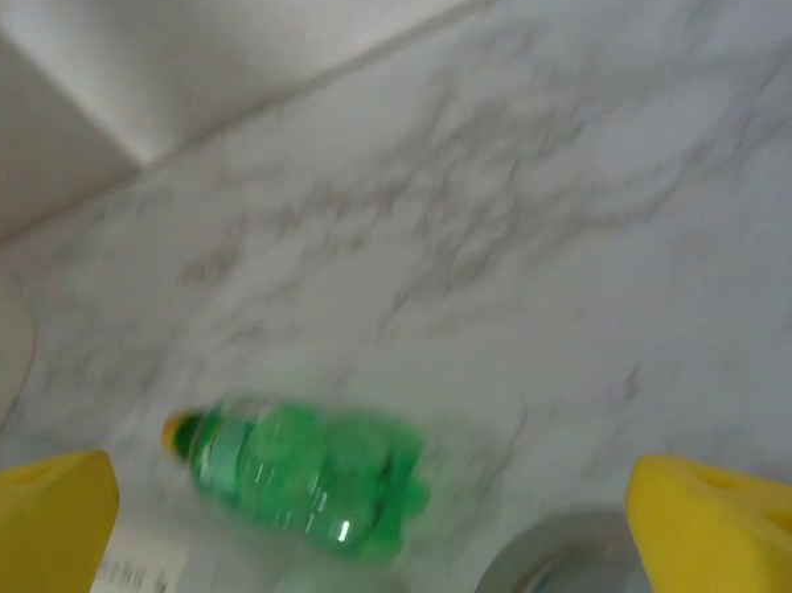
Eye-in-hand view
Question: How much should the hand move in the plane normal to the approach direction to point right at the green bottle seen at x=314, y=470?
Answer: 2.5 cm left; 9.4 cm down

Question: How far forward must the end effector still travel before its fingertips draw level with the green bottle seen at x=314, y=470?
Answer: 9.7 cm

